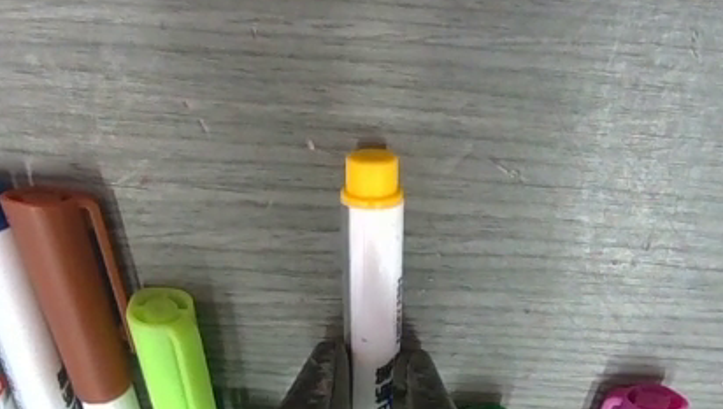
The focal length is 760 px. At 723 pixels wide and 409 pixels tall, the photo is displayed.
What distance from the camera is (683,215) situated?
5.34 inches

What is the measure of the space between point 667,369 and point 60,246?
116mm

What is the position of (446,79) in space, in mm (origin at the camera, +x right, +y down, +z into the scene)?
(14, -20, 127)

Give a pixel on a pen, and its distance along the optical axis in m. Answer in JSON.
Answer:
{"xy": [372, 271], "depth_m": 0.128}

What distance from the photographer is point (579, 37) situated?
0.409ft

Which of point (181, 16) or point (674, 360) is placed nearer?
point (181, 16)

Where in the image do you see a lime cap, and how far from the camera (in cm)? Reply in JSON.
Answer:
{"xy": [172, 380], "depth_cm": 13.6}

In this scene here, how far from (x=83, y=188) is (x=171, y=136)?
0.062 ft

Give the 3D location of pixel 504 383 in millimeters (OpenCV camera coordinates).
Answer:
(29, 36, 149)

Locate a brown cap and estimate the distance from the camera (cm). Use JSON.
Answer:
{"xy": [72, 288], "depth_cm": 13.2}

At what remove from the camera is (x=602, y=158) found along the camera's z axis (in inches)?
5.20

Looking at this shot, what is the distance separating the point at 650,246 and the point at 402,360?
0.050 meters

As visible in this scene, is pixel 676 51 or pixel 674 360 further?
pixel 674 360

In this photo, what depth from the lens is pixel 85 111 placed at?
0.130m

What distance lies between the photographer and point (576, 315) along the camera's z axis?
0.470 feet

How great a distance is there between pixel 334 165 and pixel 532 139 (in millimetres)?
34

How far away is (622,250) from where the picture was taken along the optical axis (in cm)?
13.8

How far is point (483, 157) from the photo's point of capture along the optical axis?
0.434ft

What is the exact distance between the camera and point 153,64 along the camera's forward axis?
0.417ft
